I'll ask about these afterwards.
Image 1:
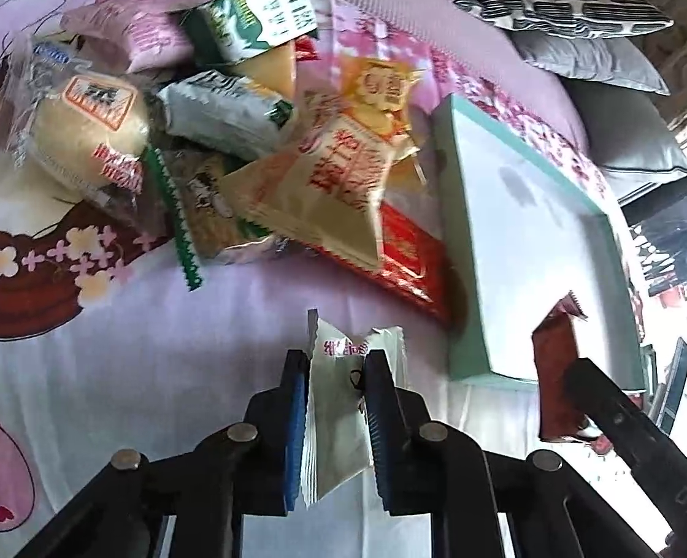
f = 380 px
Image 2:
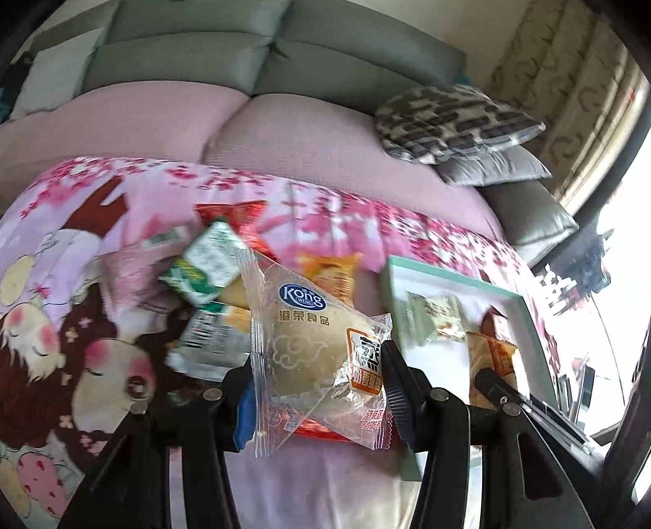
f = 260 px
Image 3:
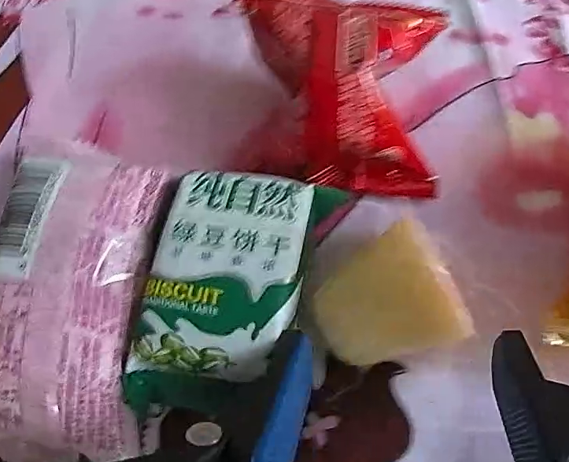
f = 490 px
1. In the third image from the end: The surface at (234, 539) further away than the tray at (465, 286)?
nope
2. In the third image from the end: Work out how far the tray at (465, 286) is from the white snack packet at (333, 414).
11.9 cm
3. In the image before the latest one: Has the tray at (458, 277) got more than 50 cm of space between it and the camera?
nope
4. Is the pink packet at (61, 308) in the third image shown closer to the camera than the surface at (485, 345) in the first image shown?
yep
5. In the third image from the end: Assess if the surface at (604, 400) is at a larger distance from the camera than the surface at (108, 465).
yep
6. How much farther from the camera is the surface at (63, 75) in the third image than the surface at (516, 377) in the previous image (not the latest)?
5.9 cm
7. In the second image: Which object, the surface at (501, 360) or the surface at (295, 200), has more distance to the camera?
the surface at (295, 200)
